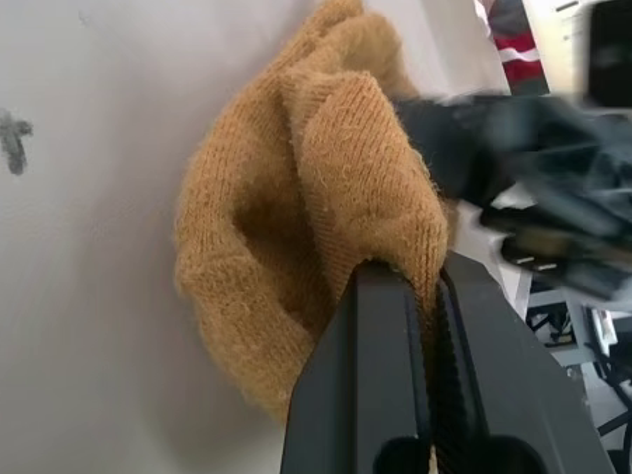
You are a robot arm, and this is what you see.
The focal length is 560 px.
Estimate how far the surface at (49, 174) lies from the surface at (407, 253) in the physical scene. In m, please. 0.06 metres
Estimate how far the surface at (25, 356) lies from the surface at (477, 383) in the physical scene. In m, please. 0.06 metres
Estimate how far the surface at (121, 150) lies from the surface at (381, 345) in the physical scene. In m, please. 0.06 metres
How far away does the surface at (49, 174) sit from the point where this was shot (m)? 0.09 metres
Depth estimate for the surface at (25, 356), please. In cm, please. 8 centimetres
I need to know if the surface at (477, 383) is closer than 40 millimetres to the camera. No
